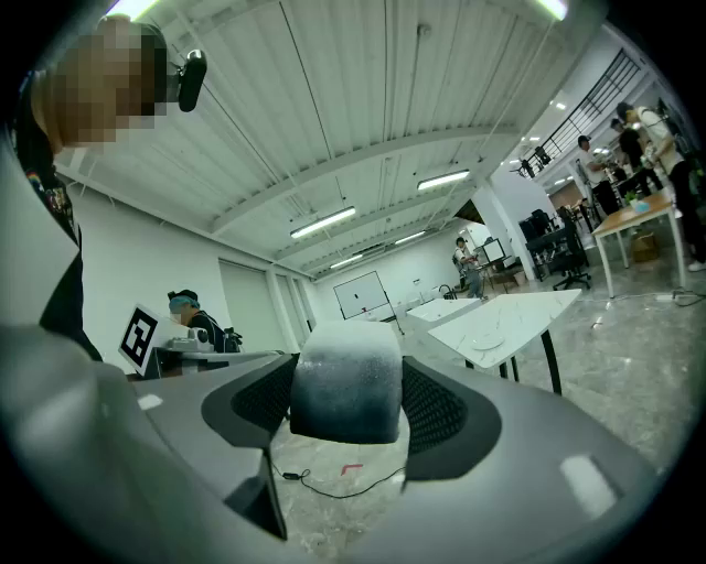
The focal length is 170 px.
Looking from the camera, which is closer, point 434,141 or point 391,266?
point 434,141

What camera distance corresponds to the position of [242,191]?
1809mm

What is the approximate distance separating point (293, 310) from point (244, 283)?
1.901 metres

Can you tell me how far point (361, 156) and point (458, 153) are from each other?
2.163 metres

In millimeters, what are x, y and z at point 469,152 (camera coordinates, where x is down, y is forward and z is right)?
(-2455, 2427, 2353)

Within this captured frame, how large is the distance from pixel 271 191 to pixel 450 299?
3.335 metres

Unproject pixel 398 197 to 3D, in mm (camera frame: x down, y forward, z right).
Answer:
(-1785, 3510, 1091)

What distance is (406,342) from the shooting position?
3.308 m

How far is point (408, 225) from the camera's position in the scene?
16.866 ft

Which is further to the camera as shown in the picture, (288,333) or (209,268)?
(288,333)

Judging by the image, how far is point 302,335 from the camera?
14.861ft

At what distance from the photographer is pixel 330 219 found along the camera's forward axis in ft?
8.937

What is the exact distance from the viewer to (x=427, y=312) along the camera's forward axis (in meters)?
2.584

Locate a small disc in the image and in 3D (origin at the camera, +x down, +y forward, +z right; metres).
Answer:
(485, 342), at (0.300, 0.601, 0.610)

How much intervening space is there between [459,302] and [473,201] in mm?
3904

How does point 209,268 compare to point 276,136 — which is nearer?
point 276,136

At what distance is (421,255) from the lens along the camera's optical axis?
17.322 feet

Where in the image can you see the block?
[346, 381]

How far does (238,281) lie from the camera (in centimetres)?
288.8
